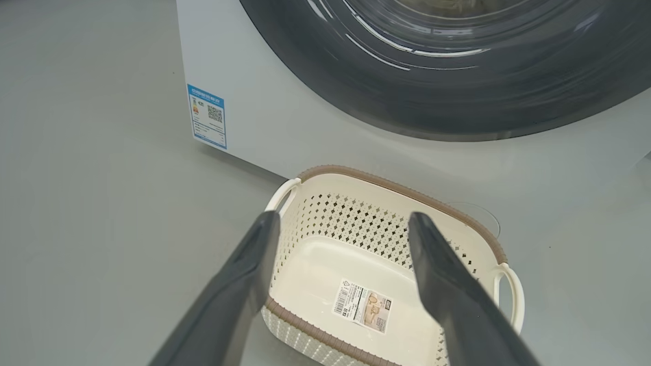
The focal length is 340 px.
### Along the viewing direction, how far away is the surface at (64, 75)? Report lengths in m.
0.674

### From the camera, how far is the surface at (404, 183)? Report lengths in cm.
47.8

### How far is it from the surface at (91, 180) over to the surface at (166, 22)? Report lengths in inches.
21.6

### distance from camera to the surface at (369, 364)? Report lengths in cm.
30.0

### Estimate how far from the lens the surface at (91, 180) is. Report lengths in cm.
53.3

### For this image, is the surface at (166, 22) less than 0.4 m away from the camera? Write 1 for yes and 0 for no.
0

